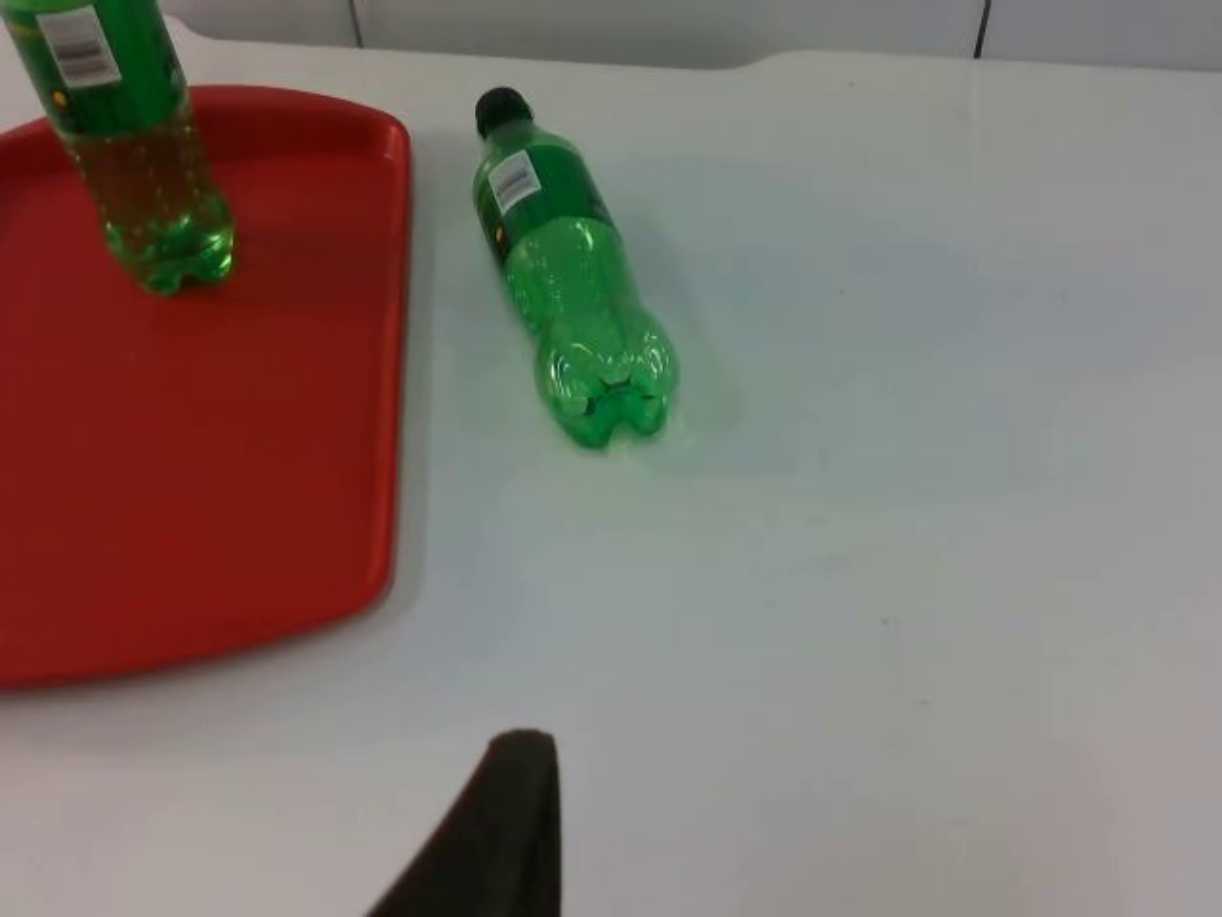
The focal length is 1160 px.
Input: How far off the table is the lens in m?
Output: Around 0.382 meters.
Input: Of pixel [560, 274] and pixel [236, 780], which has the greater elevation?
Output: Pixel [560, 274].
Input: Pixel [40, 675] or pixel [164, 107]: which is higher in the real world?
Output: Pixel [164, 107].
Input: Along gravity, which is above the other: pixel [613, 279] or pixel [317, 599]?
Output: Pixel [613, 279].
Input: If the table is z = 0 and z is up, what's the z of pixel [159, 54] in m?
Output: Around 0.121 meters.
